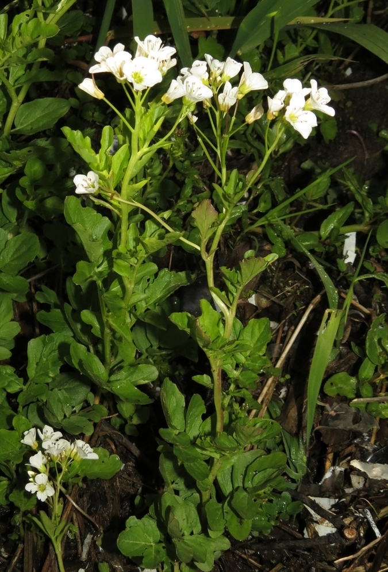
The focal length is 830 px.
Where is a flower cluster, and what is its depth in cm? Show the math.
Pixel: (212, 83)
Edges: (169, 85), (266, 82)
Apparent span = sqrt((266 - 169)^2 + (85 - 82)^2) = 97 px
Real span ≈ 3.2 cm
Depth = focal length * real span / apparent span = 830 * 3.2 / 97 = 27.4 cm
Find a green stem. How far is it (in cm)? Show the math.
Pixel: (106, 327)
Edges: (100, 280), (108, 372)
Apparent span = sqrt((108 - 100)^2 + (372 - 280)^2) = 92 px
Real span ≈ 3.4 cm
Depth = focal length * real span / apparent span = 830 * 3.4 / 92 = 30.7 cm
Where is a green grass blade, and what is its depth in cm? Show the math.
Pixel: (321, 363)
Edges: (307, 444), (332, 310)
Apparent span = sqrt((332 - 307)^2 + (444 - 310)^2) = 136 px
Real span ≈ 5.5 cm
Depth = focal length * real span / apparent span = 830 * 5.5 / 136 = 33.6 cm
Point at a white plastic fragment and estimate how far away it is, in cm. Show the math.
Pixel: (321, 520)
Edges: (321, 536), (322, 496)
Apparent span = sqrt((322 - 321)^2 + (536 - 496)^2) = 40 px
Real span ≈ 1.7 cm
Depth = focal length * real span / apparent span = 830 * 1.7 / 40 = 35.3 cm
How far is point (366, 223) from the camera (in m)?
0.409
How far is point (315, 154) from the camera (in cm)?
45.7
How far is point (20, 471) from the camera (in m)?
0.343
